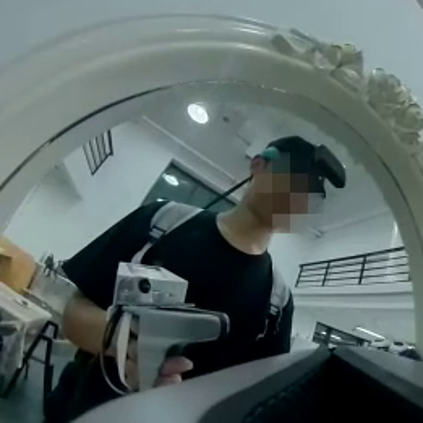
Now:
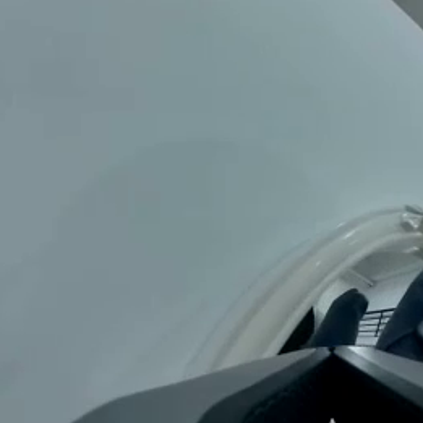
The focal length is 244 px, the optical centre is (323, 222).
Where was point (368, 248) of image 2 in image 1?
[190, 47]
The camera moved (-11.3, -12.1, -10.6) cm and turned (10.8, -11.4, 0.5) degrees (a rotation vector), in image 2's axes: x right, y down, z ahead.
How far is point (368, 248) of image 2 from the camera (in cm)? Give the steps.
Same point in image 1: (190, 47)
Lens distortion: too large to triangulate
Depth ≈ 27.6 cm
